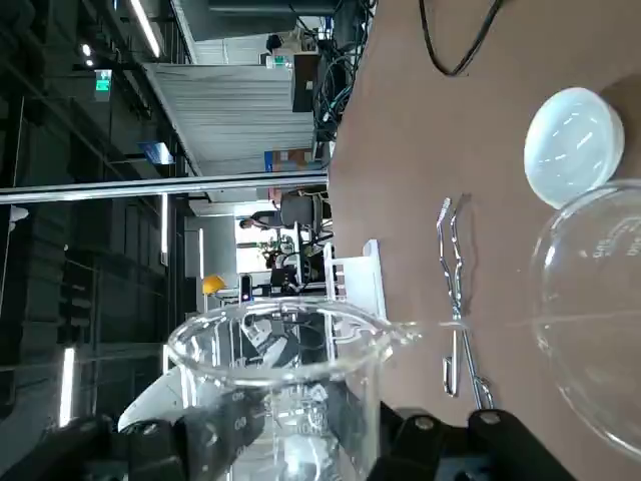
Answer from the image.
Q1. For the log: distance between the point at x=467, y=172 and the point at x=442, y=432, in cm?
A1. 33.7 centimeters.

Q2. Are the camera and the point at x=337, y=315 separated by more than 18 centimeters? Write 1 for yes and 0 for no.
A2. 0

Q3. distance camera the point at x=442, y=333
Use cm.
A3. 47.2 centimeters.

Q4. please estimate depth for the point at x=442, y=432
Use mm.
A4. 97 millimeters.

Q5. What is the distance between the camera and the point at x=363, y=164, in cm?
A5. 82.2 centimeters.

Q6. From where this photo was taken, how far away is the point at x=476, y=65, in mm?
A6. 359 millimeters.

